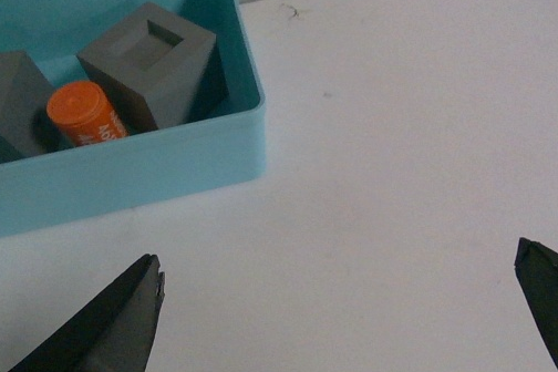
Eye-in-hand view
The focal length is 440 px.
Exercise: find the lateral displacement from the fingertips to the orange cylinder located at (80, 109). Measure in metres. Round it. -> 0.18m left
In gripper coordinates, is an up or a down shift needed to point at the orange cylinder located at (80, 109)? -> down
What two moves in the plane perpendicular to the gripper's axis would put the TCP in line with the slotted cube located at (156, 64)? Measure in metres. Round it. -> 0.12m left, then 0.05m down
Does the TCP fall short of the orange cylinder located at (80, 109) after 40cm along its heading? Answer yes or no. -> no
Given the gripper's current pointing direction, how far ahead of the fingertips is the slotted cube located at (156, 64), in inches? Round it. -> 12in
